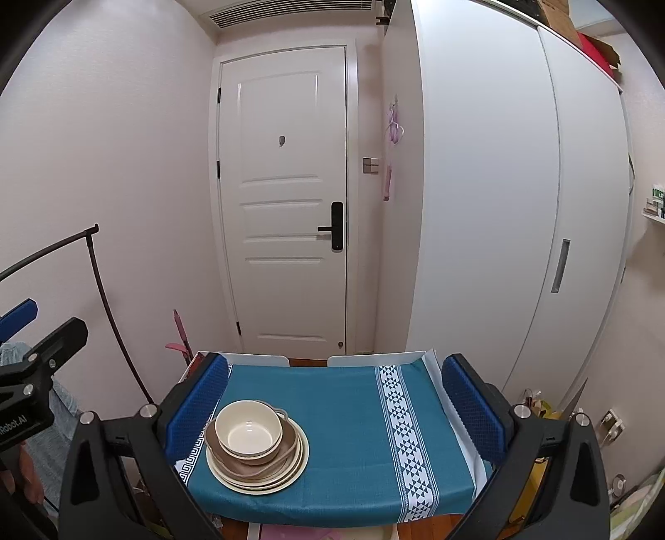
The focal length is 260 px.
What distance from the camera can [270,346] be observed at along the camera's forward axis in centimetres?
180.6

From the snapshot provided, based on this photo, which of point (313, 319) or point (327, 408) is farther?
point (313, 319)

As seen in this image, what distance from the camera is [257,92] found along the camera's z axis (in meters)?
1.11

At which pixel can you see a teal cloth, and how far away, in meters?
[345,415], 0.509 meters

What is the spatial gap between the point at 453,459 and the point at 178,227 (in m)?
1.38

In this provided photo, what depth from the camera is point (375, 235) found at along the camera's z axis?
1441mm

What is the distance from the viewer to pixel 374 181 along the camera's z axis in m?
1.32

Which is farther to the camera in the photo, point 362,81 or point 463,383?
point 362,81

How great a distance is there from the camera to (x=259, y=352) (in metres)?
1.83

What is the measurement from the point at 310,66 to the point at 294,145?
50.7 cm

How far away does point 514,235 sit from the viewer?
0.61 metres

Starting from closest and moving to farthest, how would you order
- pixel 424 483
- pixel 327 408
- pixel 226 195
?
1. pixel 424 483
2. pixel 327 408
3. pixel 226 195

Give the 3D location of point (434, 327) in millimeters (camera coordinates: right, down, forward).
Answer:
(326, 145, 762)

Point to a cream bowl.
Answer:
[249, 430]

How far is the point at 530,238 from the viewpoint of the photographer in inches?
23.86

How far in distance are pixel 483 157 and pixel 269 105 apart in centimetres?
118.0

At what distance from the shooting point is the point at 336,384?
59.5 cm

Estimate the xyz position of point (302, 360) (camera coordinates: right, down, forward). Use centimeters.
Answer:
(-22.0, 57.8, 182.4)

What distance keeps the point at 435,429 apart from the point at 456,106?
790 millimetres
